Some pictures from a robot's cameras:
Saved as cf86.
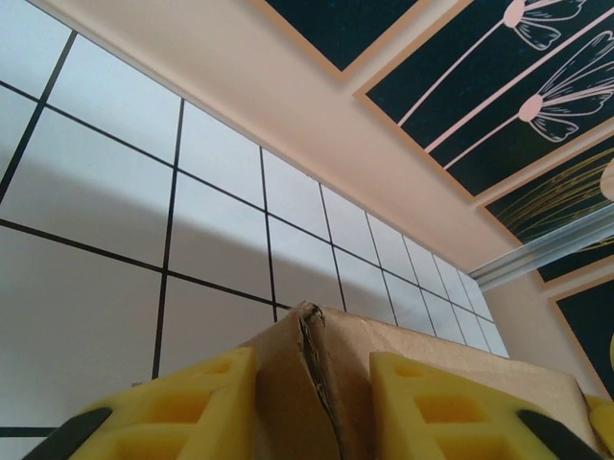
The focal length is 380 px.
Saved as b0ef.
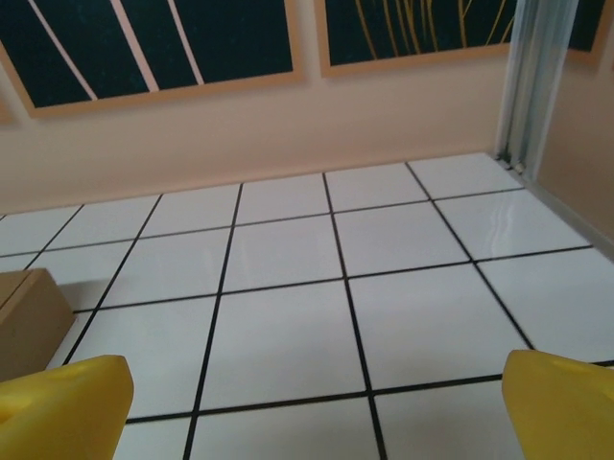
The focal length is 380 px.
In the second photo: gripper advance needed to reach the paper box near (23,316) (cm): 12.2
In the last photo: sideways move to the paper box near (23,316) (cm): left 18.3
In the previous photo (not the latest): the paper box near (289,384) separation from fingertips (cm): 1.2
